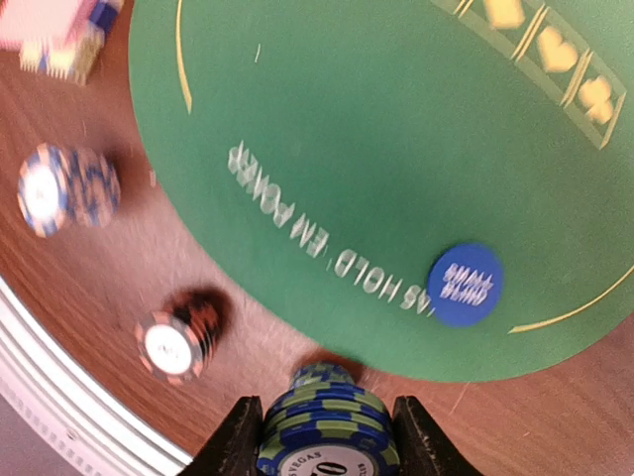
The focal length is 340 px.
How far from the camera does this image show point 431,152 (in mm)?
175

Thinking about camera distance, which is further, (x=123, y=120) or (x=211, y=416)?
(x=211, y=416)

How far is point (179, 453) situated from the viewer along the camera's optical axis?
0.201 metres

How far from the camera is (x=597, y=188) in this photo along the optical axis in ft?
0.577

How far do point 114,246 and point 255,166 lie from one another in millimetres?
105

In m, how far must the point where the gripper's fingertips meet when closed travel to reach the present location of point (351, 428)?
0.023

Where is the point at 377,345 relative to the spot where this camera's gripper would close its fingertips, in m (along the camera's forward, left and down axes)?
(0.095, -0.031, 0.009)

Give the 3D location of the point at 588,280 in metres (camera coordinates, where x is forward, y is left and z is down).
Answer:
(0.183, -0.187, 0.031)

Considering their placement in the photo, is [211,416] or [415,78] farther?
[211,416]

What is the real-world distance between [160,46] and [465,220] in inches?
8.27

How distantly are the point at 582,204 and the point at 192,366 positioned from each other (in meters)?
0.258

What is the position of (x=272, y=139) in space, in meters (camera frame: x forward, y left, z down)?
(0.175, 0.026, -0.052)

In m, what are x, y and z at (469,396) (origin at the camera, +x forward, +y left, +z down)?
(0.194, -0.099, 0.108)

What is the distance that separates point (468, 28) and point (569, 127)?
92 millimetres

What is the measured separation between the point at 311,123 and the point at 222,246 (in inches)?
3.26

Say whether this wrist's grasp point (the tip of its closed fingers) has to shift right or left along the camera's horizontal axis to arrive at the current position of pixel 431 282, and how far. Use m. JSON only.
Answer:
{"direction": "right", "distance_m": 0.059}

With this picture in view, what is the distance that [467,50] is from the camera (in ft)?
0.548

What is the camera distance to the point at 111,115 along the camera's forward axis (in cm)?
17.5

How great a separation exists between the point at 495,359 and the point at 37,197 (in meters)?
0.286

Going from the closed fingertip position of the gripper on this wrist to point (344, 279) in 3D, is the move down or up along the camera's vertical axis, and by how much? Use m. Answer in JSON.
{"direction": "up", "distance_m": 0.031}

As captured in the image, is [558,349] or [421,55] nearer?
[421,55]

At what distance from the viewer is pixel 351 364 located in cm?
19.1

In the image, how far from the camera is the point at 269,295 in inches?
7.25

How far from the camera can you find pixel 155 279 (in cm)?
18.6

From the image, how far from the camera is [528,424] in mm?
199
